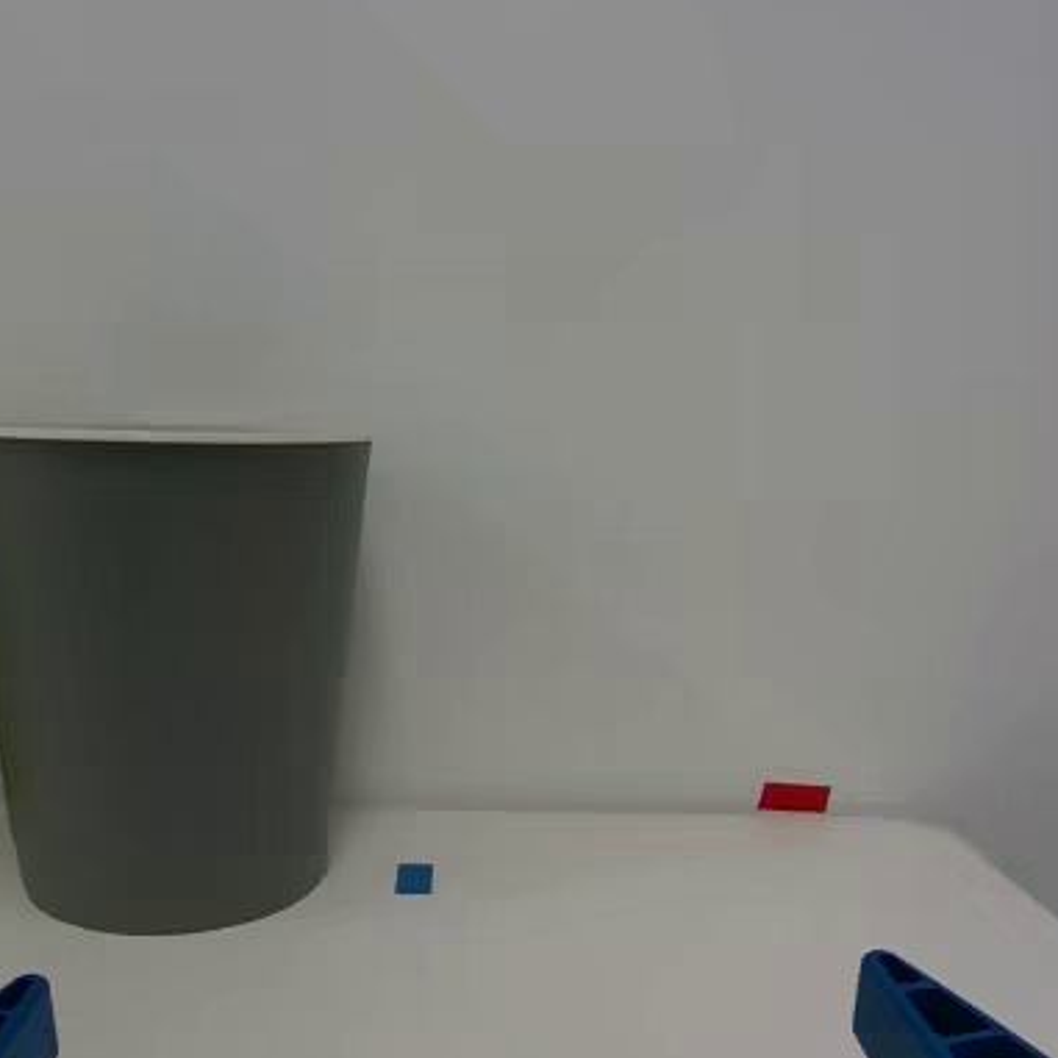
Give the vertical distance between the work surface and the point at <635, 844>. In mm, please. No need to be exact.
0 millimeters
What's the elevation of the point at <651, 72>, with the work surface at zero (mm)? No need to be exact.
423 millimeters
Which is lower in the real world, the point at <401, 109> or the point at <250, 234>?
The point at <250, 234>
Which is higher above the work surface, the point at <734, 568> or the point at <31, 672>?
The point at <734, 568>
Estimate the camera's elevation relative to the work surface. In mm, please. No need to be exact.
248 millimeters
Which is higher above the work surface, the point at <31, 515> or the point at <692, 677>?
The point at <31, 515>
